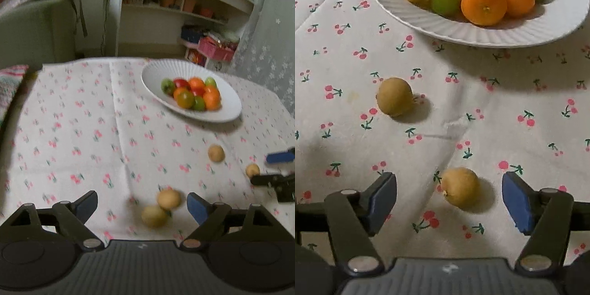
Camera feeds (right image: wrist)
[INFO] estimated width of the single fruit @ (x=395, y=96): 3 centimetres
